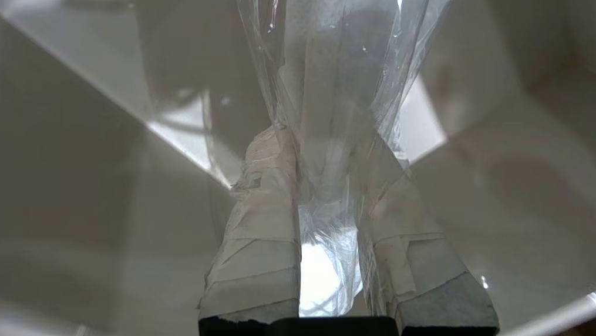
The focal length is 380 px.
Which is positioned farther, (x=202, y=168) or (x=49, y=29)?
(x=202, y=168)

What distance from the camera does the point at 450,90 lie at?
0.308 metres

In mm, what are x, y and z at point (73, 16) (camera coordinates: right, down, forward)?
(-138, -93, 224)

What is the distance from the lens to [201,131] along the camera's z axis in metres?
0.300

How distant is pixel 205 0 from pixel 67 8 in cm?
8.3

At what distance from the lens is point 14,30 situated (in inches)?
8.26

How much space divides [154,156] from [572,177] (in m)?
0.286

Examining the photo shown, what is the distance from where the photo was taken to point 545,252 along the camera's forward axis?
0.242 meters

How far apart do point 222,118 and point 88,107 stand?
0.098 metres

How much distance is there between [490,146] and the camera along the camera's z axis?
303 mm

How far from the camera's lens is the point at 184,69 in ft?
0.872

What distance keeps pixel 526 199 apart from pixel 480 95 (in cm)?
9.2

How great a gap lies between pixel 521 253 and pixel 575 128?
0.324ft

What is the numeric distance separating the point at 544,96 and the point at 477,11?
8.7 centimetres

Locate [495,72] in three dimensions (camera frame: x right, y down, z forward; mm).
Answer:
(156, -75, 299)

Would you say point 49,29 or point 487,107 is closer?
point 49,29

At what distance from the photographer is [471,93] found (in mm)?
309

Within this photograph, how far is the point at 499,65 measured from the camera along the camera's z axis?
29.6cm

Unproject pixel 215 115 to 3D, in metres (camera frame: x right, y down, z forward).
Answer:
(-0.065, -0.042, 0.295)

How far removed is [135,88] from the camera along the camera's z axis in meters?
0.261
